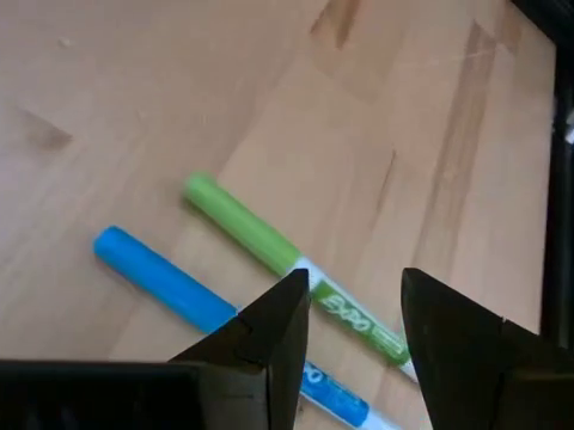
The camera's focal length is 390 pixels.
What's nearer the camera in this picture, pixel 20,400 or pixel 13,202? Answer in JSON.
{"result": "pixel 20,400"}

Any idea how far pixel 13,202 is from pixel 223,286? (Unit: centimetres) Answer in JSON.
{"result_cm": 6.8}

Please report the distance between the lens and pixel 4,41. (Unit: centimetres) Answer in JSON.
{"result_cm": 13.3}

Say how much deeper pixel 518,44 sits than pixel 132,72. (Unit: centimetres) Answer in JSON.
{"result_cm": 14.9}

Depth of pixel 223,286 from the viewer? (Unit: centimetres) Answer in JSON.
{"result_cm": 13.6}

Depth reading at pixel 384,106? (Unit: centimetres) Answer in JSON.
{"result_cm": 20.2}

